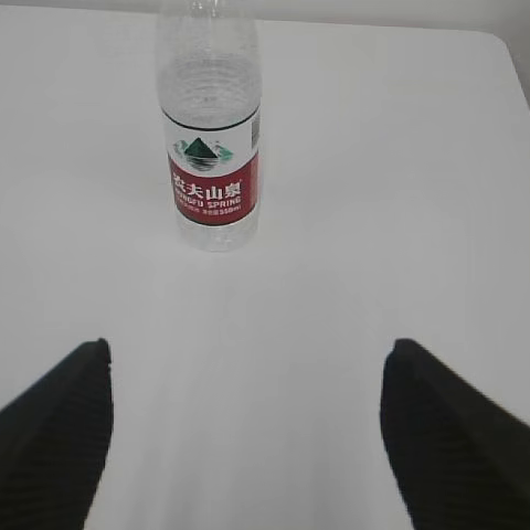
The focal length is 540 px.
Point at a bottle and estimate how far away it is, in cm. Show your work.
Position in the image: (211, 126)
Edge pixels: (165, 125), (260, 125)
Apparent span = 260 - 165 = 95 px
Real span ≈ 5.9 cm
Distance from the camera = focal length * real span / apparent span = 540 * 5.9 / 95 = 33.5 cm
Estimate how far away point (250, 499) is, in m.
0.308
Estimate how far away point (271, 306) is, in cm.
38.6
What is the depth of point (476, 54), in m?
0.581
